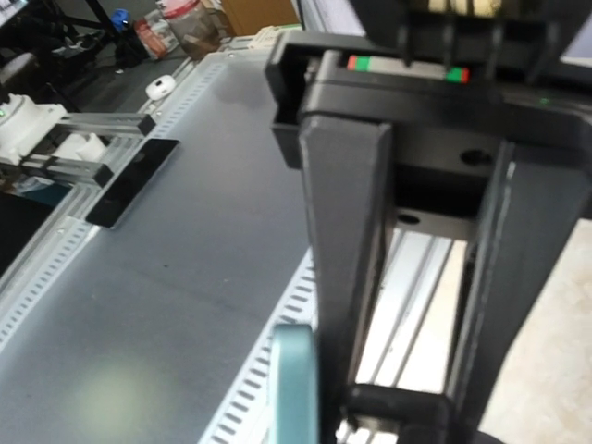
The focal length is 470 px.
[request] In terms of depth, which comes first from the camera: the spot at (x=424, y=401) or the spot at (x=202, y=289)?
[reply] the spot at (x=424, y=401)
[request] Tell me the distance between the camera and the spot at (x=391, y=356).
[reply] 0.358 m
[request] What's the distance to the spot at (x=553, y=277) from the camera position?
[reply] 0.346 m
[request] Tell me how far it is between the spot at (x=202, y=289) and the spot at (x=184, y=313).
[reply] 0.030 m
[request] How far away does the spot at (x=184, y=313) sit from the point where this was shot?
[reply] 0.463 m
[request] Which object has the greater depth, the spot at (x=181, y=283) or the spot at (x=120, y=403)?
[reply] the spot at (x=181, y=283)
[request] How far does the spot at (x=424, y=401) sit from the spot at (x=181, y=283)?
[reply] 0.418 m
